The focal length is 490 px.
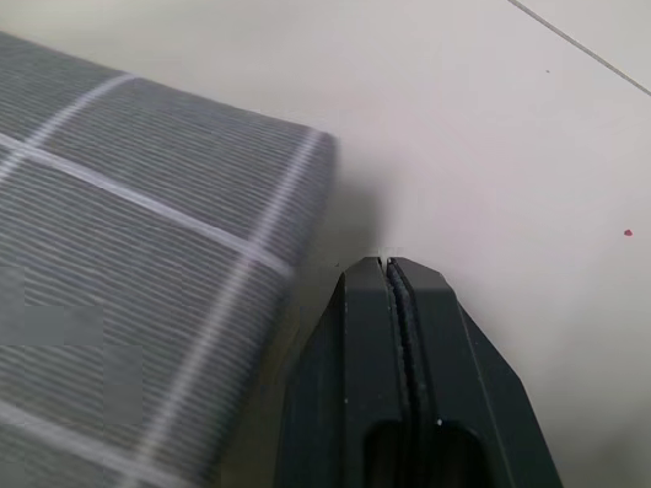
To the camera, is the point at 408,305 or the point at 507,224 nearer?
the point at 408,305

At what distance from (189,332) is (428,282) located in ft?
0.123

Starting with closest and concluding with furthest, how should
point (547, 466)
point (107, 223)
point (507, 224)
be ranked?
point (547, 466), point (107, 223), point (507, 224)

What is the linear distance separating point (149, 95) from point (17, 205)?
0.111ft

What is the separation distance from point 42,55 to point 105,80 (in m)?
0.018

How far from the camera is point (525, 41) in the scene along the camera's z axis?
0.492 feet

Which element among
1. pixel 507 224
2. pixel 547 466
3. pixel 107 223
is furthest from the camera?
pixel 507 224

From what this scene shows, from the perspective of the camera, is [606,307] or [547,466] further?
[606,307]

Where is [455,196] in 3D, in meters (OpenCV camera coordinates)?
(0.031, -0.011, 0.116)

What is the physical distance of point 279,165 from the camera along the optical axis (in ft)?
0.301

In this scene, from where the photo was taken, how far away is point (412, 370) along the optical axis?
6.4 cm

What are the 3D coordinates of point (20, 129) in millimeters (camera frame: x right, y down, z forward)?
(-56, -21, 90)

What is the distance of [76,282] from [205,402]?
2.8 centimetres

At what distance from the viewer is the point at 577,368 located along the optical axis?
0.098 m

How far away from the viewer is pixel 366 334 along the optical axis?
0.218 ft

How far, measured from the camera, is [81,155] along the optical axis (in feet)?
0.289

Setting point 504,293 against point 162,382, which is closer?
point 162,382

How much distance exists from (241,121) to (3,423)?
6.5 centimetres

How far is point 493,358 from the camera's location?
0.214ft

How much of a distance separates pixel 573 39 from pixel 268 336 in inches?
5.49

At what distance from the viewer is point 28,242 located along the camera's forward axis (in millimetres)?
79

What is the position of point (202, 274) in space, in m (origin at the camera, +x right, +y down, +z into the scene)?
(-0.020, 0.005, 0.079)

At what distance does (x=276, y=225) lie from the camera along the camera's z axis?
8.5 cm
